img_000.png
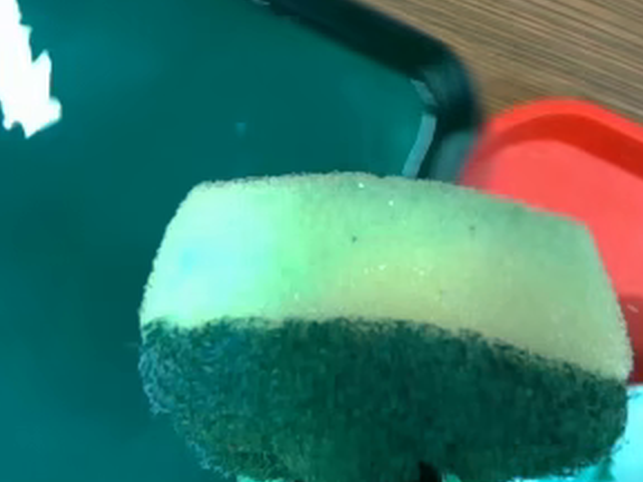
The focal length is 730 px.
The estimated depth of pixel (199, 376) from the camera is 0.082 metres.
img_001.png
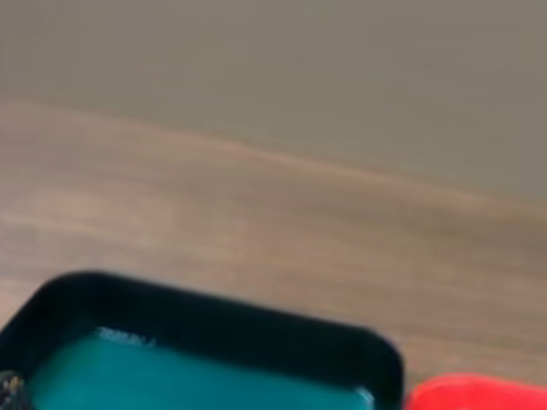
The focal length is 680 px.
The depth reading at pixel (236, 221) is 0.518 metres.
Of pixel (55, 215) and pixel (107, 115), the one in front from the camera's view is pixel (55, 215).
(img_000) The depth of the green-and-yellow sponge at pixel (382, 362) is 0.079 metres.
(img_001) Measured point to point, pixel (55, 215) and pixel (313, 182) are 0.210 metres apart.
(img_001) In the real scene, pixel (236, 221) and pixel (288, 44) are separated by 0.170 metres, point to point.
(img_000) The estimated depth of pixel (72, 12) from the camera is 0.251 metres.
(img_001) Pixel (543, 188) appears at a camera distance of 0.607 metres.
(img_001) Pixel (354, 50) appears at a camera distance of 0.578 metres.
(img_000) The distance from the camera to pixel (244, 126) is 0.261 metres.
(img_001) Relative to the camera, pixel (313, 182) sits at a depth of 0.593 metres.
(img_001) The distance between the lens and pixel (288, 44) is 0.586 metres.
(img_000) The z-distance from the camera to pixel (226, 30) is 0.255 metres.
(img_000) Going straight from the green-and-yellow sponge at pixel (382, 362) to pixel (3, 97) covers 0.217 metres.
